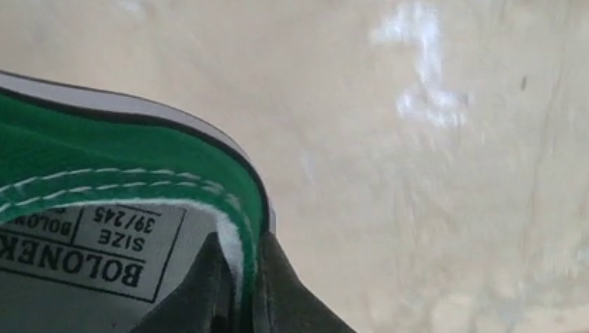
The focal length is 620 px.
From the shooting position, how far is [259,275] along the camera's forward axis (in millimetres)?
111

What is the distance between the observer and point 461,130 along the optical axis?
0.981 feet

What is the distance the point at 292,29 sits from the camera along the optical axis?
307mm

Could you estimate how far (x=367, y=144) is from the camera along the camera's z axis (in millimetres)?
325

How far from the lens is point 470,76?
28.4 centimetres

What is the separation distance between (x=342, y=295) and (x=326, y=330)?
31.1cm

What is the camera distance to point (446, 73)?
0.944 feet

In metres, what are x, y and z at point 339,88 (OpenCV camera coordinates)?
(0.022, -0.039, 0.314)

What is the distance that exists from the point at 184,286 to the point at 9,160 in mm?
43

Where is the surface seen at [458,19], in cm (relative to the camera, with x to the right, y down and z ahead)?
(7.0, -6.3, 27.3)

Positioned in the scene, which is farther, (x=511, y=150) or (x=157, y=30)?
(x=157, y=30)

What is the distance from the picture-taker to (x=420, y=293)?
0.363 metres

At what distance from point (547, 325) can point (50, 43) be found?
0.335 meters

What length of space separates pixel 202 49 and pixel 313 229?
124mm

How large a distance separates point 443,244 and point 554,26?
129mm

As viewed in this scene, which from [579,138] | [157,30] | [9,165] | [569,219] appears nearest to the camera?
[9,165]

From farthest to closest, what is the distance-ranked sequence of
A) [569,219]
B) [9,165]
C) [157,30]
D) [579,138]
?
[157,30] → [569,219] → [579,138] → [9,165]

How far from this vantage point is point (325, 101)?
1.057 ft

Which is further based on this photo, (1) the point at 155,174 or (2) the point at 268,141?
(2) the point at 268,141

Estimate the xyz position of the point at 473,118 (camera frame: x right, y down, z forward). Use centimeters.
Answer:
(8.2, -2.2, 29.4)

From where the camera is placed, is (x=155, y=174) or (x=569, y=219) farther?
(x=569, y=219)

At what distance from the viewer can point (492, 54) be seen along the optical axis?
0.275 metres
